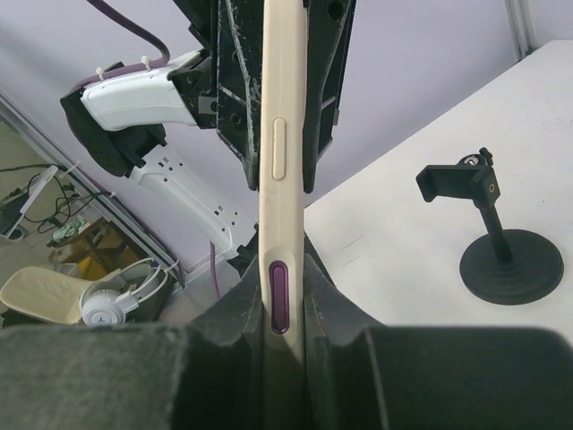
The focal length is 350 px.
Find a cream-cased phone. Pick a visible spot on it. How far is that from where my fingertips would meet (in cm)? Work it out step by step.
Where the fingertips would meet: at (284, 261), depth: about 14.9 cm
Cream-cased phone: at (285, 27), depth: about 9.9 cm
Forward = object depth - fingertip depth = 9.9 - 14.9 = -5.0 cm
Right of the fingertips: about 0.1 cm
Down from the fingertips: about -7.2 cm
Total distance = sqrt(forward^2 + right^2 + down^2) = sqrt((-5.0)^2 + 0.1^2 + (-7.2)^2) = 8.8 cm
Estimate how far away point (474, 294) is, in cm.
43.9
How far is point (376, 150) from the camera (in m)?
0.89
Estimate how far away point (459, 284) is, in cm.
46.3
